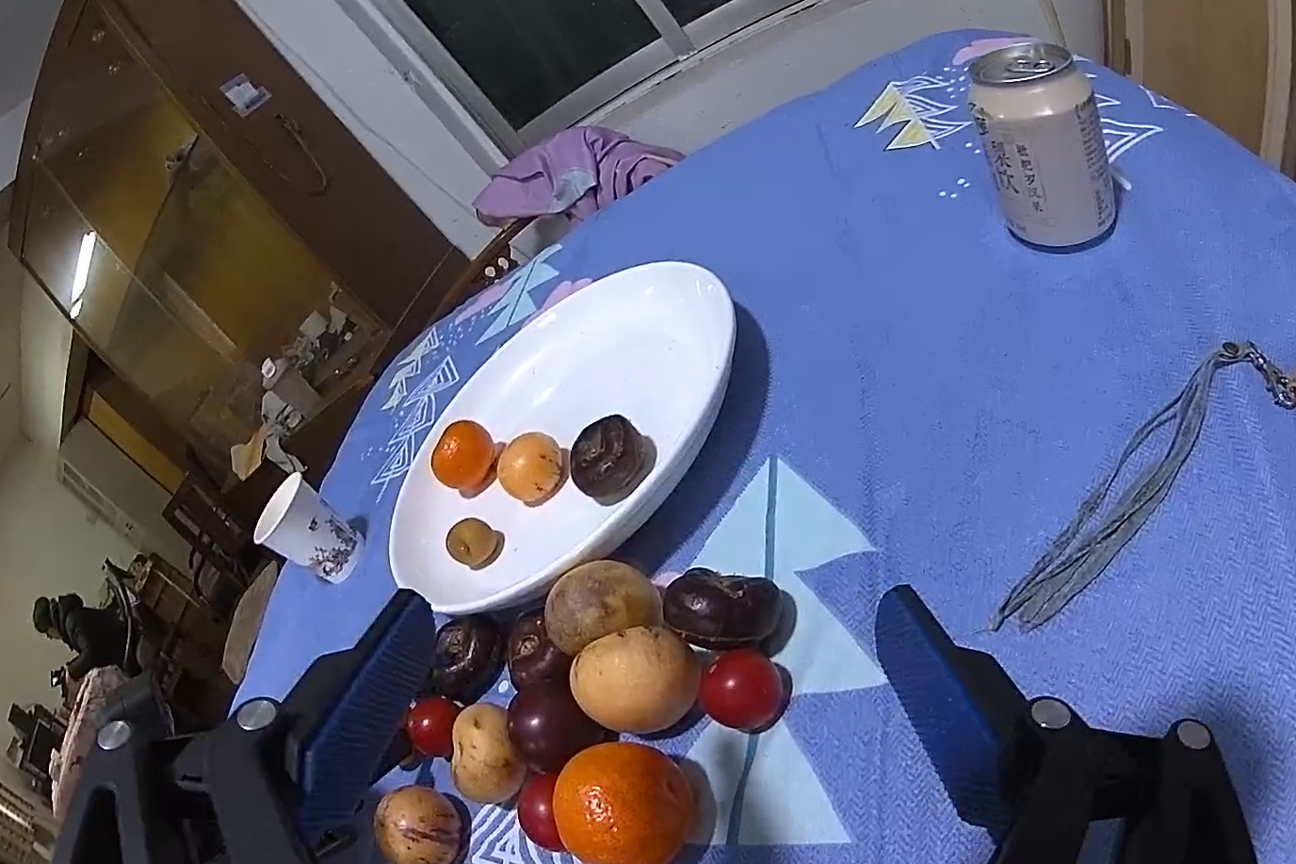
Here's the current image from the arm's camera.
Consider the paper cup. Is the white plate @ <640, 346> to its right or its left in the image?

right

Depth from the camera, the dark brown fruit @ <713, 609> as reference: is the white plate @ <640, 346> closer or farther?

farther

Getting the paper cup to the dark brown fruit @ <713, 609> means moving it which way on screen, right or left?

right

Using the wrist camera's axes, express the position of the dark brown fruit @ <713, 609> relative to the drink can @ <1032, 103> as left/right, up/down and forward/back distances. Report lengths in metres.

left by 0.140 m, then down by 0.198 m, then forward by 0.008 m

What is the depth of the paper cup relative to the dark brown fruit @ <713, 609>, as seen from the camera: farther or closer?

farther

